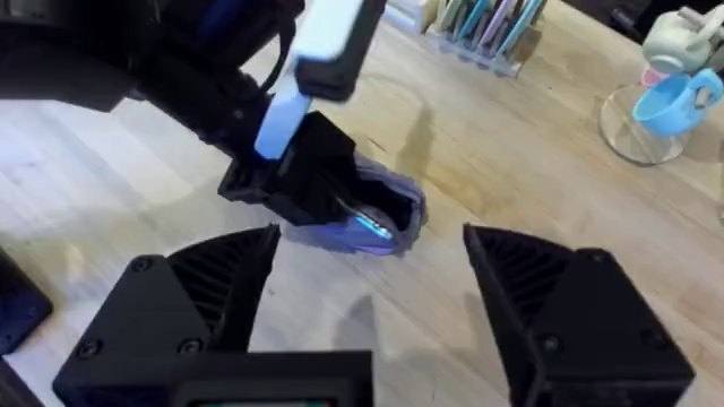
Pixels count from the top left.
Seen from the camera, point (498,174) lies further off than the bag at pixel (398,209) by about 0.068 m.
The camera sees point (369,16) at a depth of 0.211 m.
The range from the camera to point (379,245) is 0.420 m.
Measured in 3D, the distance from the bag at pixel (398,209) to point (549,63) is 0.293 m.
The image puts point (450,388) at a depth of 0.424 m.
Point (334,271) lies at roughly 0.465 m from the camera.
